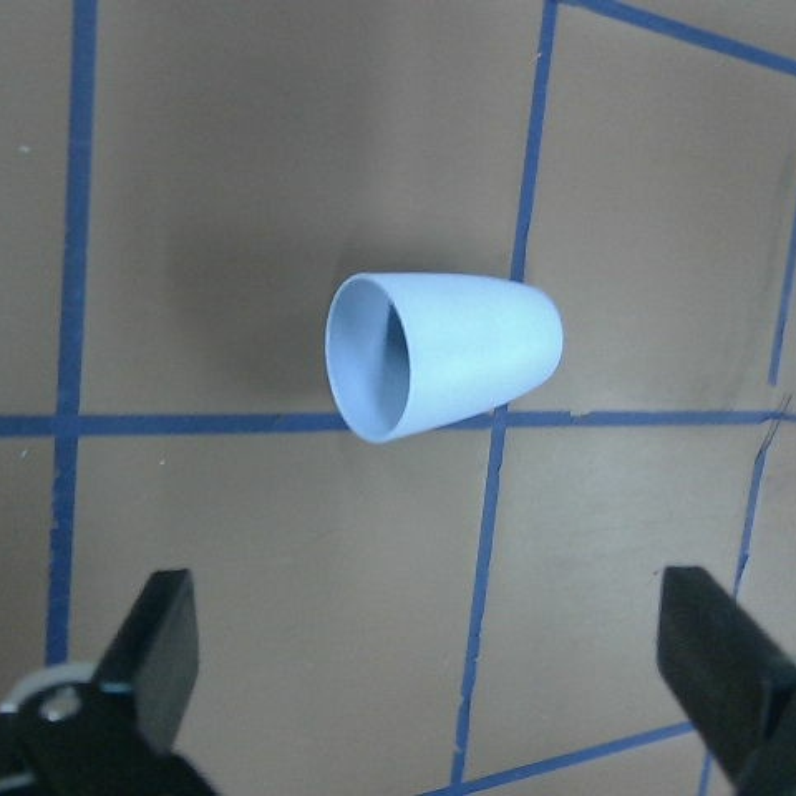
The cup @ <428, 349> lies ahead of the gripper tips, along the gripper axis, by 19 cm.
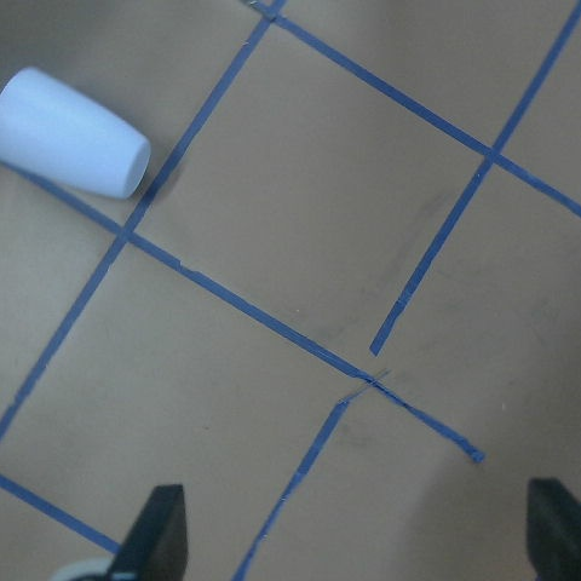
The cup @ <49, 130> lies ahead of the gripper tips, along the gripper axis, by 29 cm.
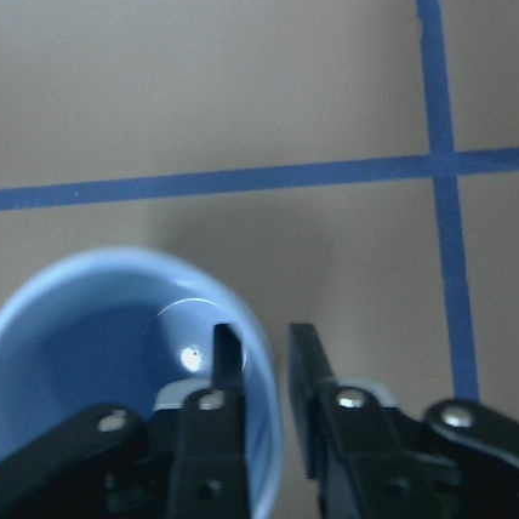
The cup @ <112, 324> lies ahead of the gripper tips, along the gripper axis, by 5 cm.
